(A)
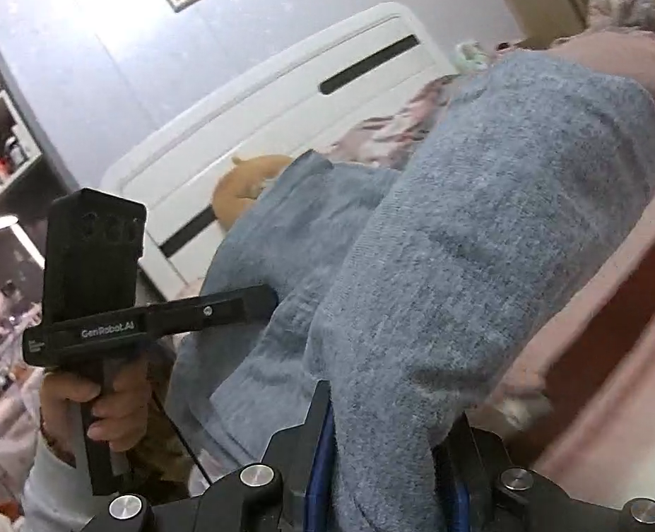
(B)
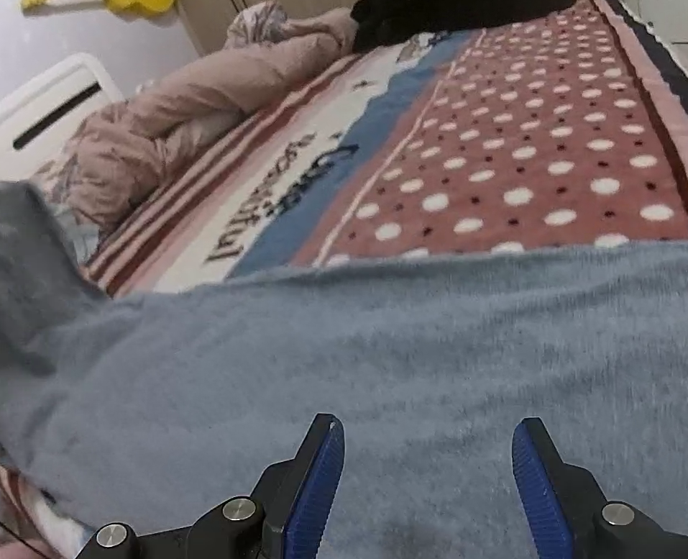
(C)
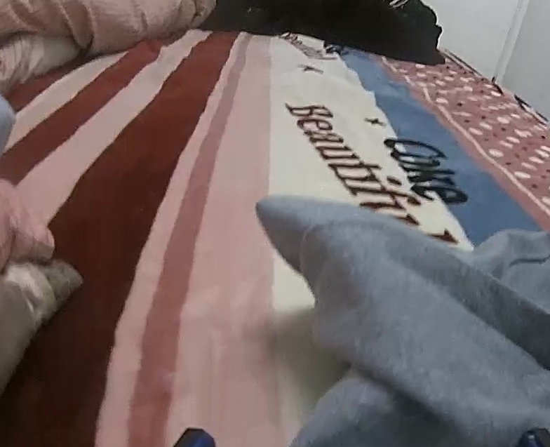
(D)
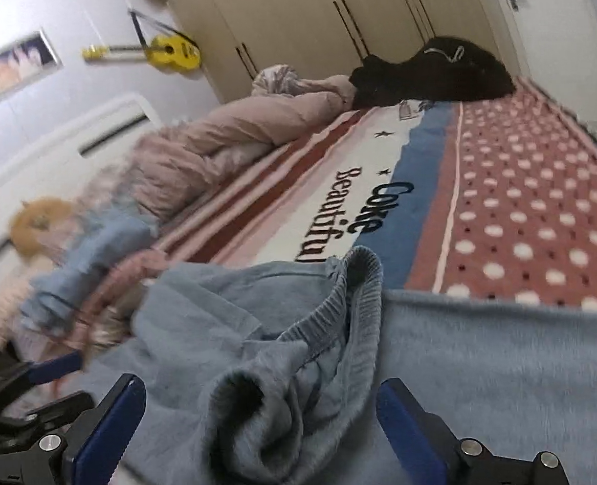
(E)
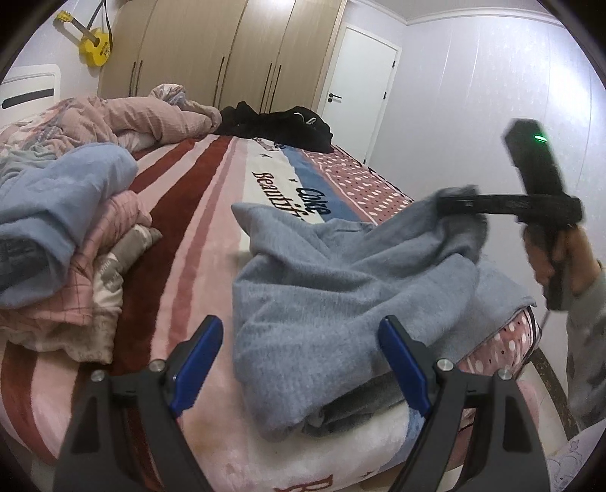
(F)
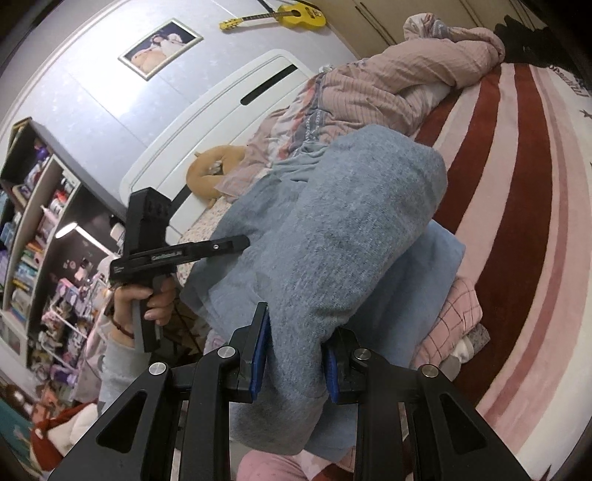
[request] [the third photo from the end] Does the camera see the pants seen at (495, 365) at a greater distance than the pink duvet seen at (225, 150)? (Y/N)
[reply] N
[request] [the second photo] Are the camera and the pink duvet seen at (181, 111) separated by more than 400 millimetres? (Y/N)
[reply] Y
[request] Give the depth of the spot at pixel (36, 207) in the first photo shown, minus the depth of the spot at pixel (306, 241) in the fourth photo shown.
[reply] 854 millimetres
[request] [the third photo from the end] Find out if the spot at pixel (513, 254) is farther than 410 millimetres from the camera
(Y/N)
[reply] N
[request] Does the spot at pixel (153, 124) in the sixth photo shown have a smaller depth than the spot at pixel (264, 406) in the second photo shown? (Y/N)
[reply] N
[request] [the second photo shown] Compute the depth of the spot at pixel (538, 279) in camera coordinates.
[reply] approx. 194 millimetres
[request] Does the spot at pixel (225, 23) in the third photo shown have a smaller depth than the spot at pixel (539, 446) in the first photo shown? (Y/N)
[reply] N
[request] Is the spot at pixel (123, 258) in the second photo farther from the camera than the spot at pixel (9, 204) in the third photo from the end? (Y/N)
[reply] N
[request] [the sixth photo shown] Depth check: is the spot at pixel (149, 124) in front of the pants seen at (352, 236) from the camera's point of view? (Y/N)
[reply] N
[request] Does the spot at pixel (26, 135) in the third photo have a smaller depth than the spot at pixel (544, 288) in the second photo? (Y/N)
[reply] N
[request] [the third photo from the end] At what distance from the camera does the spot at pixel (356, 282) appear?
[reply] approx. 228 millimetres
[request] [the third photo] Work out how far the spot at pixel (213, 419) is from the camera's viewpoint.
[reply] approx. 153 millimetres
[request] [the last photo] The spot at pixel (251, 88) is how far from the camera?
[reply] approx. 1142 millimetres
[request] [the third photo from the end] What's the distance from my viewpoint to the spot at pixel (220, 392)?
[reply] approx. 130 millimetres
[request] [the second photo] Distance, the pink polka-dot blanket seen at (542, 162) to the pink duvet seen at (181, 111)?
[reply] approx. 918 millimetres
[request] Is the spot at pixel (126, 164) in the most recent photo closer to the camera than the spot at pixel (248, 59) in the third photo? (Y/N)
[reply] N
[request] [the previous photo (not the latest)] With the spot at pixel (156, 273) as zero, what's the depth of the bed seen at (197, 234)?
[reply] approx. 73 millimetres
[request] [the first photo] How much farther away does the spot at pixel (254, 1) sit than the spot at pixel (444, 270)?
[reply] approx. 1455 millimetres
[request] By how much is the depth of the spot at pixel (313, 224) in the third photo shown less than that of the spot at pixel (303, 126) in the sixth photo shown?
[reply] 493 millimetres
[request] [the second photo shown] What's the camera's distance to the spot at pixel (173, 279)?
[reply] approx. 451 millimetres
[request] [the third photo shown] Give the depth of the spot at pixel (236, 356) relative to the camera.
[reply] approx. 181 millimetres
